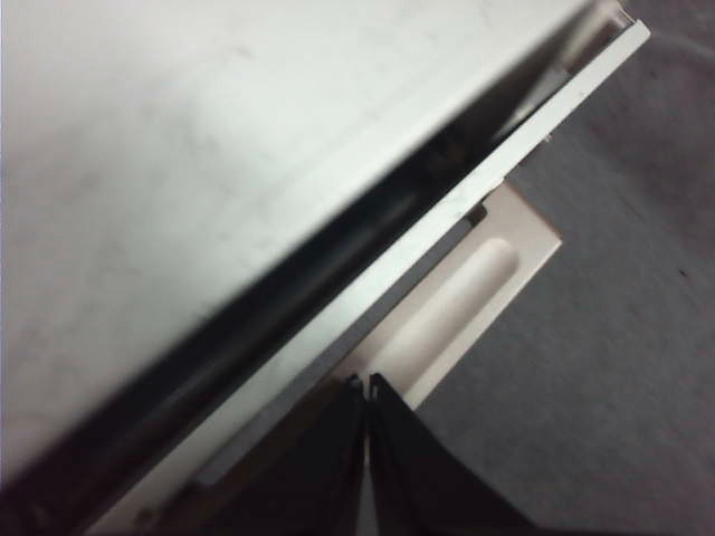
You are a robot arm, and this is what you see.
please estimate depth for the point at (457, 495)
1. 3.8 cm
2. 7.2 cm
2.

depth from camera for the point at (226, 363)
1. 12.0 cm
2. 51.1 cm
3. 24.7 cm
1.

camera to the point at (314, 513) distance pls
1. 7.0 cm
2. 3.8 cm
1.

Determine whether the point at (39, 230) or the point at (287, 38) is closer to the camera.
1. the point at (287, 38)
2. the point at (39, 230)
2.

